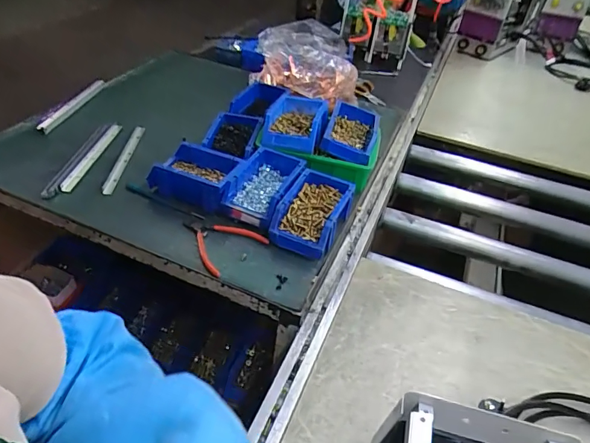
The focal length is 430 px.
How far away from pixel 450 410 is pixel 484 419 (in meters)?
0.026

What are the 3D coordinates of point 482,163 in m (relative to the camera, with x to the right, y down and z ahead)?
(0.487, -0.150, 1.122)

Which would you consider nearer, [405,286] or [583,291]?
[405,286]

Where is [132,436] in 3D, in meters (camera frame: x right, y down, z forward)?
(-0.098, 0.129, 0.260)

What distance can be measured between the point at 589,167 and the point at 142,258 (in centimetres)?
118.8

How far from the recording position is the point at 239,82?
1.235 metres

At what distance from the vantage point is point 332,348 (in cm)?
63.5

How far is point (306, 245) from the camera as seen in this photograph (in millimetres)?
722

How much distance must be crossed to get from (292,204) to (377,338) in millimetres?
266

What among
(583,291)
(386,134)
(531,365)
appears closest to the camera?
(531,365)

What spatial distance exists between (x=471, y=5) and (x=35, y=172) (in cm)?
148.0

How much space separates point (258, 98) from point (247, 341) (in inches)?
24.74

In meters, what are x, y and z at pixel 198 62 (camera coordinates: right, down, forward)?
(-0.308, -0.506, 1.375)

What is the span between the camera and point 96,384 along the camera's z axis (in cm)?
29.4

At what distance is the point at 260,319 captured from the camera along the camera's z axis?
3.328ft

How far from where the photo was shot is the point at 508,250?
2.824 feet

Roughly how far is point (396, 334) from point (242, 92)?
2.637 ft

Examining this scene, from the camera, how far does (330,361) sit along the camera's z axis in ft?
2.032

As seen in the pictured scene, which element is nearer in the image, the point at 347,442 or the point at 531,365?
the point at 347,442

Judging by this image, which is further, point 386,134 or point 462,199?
point 386,134

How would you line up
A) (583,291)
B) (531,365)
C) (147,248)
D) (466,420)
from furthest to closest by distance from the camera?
1. (583,291)
2. (147,248)
3. (531,365)
4. (466,420)

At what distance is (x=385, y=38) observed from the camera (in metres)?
1.582

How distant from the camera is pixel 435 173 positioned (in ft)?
3.778
